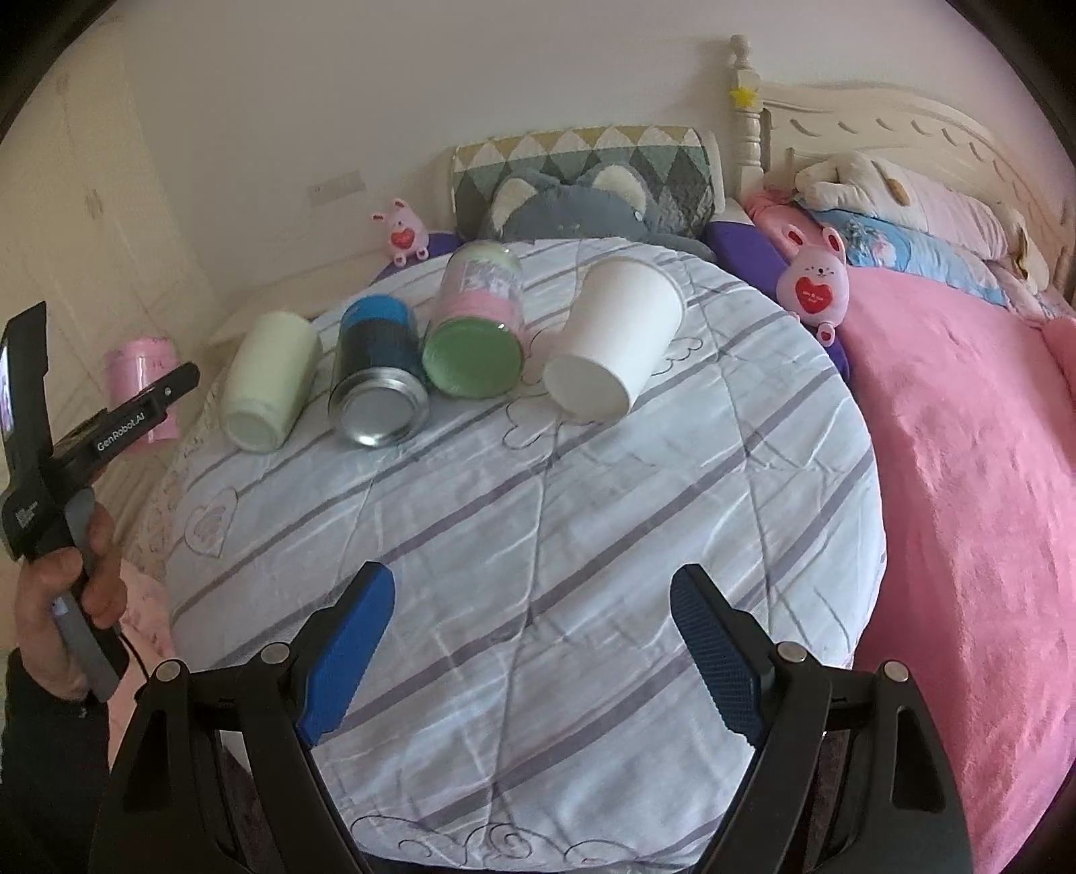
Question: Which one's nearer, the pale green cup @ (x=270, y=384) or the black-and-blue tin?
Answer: The black-and-blue tin

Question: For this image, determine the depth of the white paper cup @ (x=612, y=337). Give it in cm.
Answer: 21.2 cm

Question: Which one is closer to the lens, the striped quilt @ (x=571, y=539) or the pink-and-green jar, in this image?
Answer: The striped quilt

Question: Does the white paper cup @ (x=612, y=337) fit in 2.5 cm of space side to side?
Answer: No

